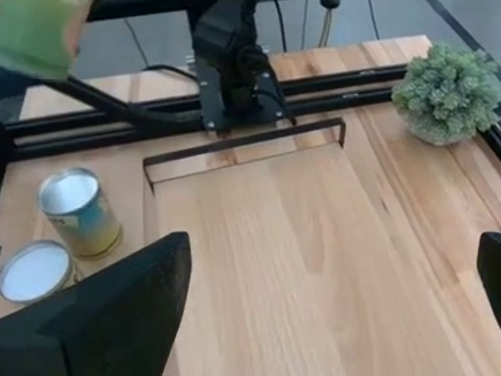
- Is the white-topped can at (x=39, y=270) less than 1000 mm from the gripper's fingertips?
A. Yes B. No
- A.
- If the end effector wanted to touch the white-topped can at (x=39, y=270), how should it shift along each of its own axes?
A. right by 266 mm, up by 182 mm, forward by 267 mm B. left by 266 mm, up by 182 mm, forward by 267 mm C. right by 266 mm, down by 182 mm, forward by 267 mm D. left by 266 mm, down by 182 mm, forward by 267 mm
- D.
